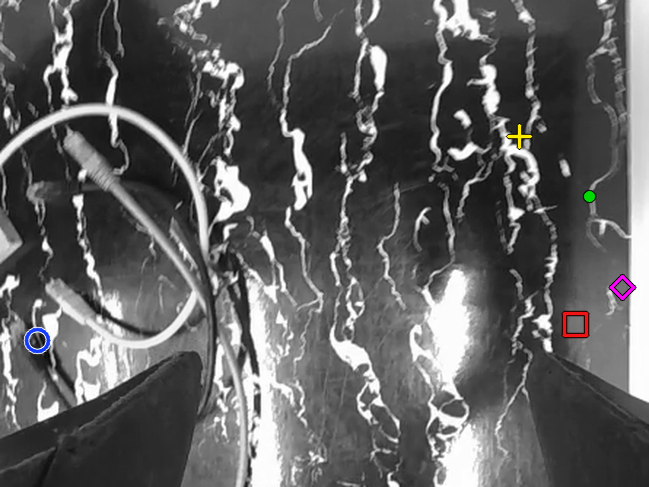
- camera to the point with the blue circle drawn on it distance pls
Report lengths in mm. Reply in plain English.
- The camera is 466 mm from the point with the blue circle drawn on it.
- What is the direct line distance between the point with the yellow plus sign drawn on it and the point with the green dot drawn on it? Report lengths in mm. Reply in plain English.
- About 56 mm.
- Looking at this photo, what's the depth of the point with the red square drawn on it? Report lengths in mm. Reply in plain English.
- 341 mm.
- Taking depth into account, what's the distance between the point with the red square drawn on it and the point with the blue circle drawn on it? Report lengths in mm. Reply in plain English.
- approx 405 mm
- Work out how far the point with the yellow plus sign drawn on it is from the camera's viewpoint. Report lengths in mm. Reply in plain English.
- About 348 mm from the camera.
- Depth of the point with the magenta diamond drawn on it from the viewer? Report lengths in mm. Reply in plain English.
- The camera is 332 mm from the point with the magenta diamond drawn on it.
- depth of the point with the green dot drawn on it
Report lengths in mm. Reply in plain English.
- Around 336 mm.
